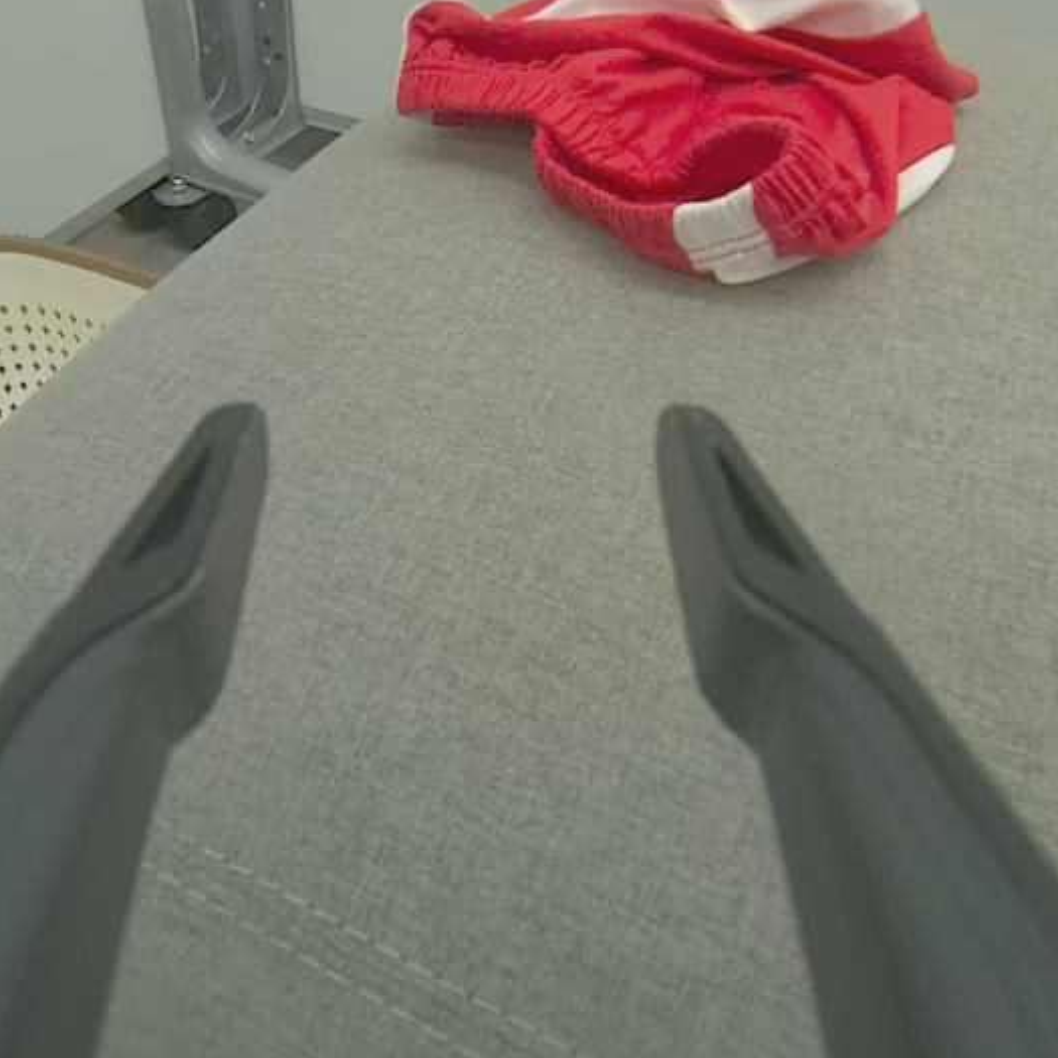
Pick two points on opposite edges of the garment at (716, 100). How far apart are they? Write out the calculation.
True size ≈ 18.3 cm
Edges: (401, 68), (953, 125)
Size in pixels = √((953 - 401)² + (125 - 68)²) = 555 px
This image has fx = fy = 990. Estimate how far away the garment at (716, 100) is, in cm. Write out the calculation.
Depth = focal length · true size / size in pixels = 990 · 18.3 / 555 = 32.6 cm
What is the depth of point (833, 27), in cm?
33.1
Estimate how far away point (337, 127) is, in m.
1.00
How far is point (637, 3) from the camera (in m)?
0.35
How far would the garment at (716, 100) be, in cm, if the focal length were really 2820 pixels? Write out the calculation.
Depth = focal length · true size / size in pixels = 2820 · 18.3 / 555 = 93.0 cm
